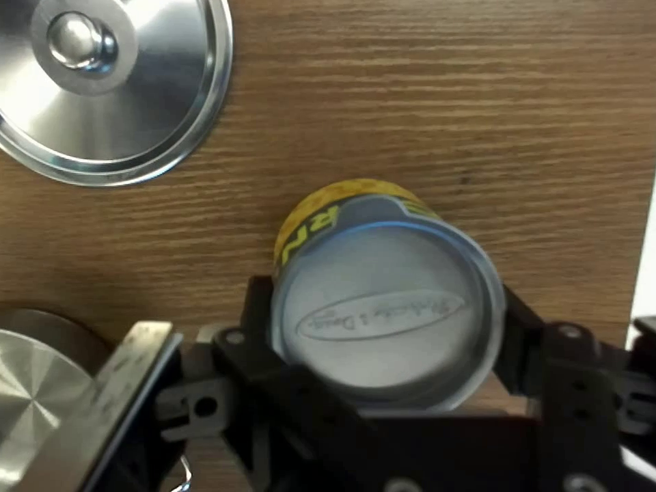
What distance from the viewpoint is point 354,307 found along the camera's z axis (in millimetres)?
145

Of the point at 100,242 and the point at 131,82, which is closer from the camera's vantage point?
the point at 131,82

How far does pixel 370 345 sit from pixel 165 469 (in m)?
0.07

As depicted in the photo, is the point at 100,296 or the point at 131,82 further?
the point at 100,296

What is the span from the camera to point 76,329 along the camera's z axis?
0.19 metres

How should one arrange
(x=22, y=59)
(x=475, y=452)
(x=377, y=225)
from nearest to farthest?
1. (x=475, y=452)
2. (x=377, y=225)
3. (x=22, y=59)

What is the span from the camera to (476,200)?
0.20m

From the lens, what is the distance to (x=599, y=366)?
0.360 feet

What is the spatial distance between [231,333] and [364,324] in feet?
0.14

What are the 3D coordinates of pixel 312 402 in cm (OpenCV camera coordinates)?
(-0.3, 2.8, 8.9)

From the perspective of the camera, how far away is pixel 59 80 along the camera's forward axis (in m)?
0.17

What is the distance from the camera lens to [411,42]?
0.18 metres

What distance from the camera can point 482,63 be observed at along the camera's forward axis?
0.595ft

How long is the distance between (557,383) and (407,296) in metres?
0.05

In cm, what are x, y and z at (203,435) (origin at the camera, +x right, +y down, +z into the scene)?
(-2.9, 4.4, 11.5)

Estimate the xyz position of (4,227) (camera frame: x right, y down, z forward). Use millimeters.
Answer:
(-126, -7, 187)

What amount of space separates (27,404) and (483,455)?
0.649ft

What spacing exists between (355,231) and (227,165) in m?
0.07

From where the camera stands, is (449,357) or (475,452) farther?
(449,357)

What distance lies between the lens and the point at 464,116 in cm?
18.6

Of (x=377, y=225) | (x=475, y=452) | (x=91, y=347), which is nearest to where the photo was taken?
(x=475, y=452)

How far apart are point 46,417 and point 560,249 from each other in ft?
0.73

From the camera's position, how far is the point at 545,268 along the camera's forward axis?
20.5cm
